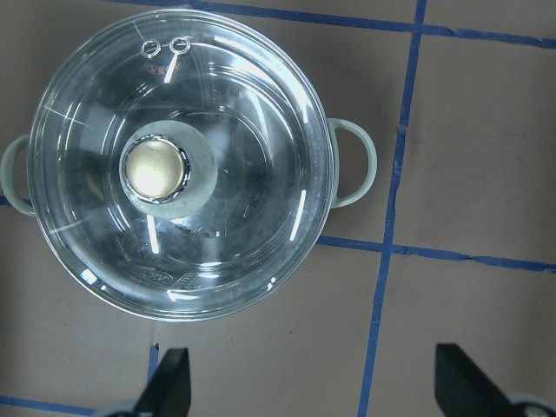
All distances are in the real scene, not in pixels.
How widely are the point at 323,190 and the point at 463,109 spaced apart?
0.722 feet

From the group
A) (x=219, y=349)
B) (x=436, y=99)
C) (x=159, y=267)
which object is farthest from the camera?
(x=219, y=349)

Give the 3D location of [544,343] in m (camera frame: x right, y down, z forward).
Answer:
(0.291, 0.154, 0.445)

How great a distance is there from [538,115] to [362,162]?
0.635 feet

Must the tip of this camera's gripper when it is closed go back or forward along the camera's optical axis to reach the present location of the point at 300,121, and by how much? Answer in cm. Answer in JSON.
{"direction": "forward", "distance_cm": 16.3}

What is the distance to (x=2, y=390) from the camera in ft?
1.562

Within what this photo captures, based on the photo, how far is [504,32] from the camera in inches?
16.76

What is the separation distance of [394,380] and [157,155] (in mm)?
367

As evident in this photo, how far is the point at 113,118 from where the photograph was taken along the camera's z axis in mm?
362

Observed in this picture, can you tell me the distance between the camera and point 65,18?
0.444 metres

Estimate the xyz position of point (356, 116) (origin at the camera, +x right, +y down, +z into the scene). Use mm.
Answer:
(80, -97, 438)

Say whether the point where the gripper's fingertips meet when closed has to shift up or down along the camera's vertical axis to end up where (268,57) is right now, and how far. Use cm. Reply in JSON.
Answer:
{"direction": "up", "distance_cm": 17.5}

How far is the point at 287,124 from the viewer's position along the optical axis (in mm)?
355

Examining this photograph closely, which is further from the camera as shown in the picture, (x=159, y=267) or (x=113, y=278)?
(x=159, y=267)

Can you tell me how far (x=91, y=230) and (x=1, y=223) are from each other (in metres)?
0.200

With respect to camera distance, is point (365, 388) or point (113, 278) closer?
point (113, 278)

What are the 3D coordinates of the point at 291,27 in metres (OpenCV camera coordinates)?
(0.009, -0.194, 0.435)

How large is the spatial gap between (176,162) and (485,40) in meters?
0.362

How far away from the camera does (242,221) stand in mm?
405

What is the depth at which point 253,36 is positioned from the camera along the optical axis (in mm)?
307

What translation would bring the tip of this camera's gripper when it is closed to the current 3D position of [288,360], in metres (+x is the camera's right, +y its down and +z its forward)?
(-0.004, 0.117, 0.299)

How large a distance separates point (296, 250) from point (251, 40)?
16.7cm

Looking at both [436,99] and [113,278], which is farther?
[436,99]

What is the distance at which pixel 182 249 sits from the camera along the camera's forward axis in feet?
1.306

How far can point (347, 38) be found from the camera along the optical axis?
0.433 meters

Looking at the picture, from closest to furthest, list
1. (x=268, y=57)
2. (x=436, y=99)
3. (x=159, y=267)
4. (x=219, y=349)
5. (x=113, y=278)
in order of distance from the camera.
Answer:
(x=268, y=57) → (x=113, y=278) → (x=159, y=267) → (x=436, y=99) → (x=219, y=349)

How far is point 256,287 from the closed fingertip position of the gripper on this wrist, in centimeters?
16.8
